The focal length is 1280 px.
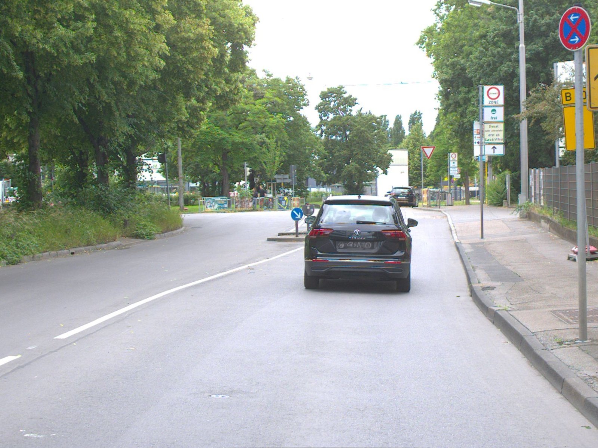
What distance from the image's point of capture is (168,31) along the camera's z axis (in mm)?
38888

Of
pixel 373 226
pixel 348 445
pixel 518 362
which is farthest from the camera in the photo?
pixel 373 226

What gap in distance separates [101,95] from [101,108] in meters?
6.03

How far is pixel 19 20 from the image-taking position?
32106 mm

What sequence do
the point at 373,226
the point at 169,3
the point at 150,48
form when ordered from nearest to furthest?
the point at 373,226 → the point at 150,48 → the point at 169,3

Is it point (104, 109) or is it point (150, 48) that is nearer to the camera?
point (150, 48)

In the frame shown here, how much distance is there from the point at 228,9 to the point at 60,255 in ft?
54.9

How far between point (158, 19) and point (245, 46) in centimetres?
1053

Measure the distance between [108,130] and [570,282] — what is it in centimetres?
3439

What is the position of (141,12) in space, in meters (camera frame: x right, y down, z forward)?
(-4.26, -5.67, 34.61)

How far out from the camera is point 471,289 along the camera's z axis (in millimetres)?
22513

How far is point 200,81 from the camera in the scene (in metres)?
49.9

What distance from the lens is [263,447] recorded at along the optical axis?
7872 mm

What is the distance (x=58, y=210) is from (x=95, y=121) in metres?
11.2

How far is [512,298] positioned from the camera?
18.8 meters

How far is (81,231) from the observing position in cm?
3463

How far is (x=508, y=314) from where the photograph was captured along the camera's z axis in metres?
15.9

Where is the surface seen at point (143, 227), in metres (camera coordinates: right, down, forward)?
(-5.22, 0.13, 43.09)

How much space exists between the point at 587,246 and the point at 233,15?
19.2 meters

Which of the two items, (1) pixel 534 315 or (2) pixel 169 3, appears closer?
(1) pixel 534 315

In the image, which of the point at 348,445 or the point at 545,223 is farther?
the point at 545,223

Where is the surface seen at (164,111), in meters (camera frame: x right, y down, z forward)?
(-5.14, -4.29, 49.01)

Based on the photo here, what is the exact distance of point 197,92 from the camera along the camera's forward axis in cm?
5114
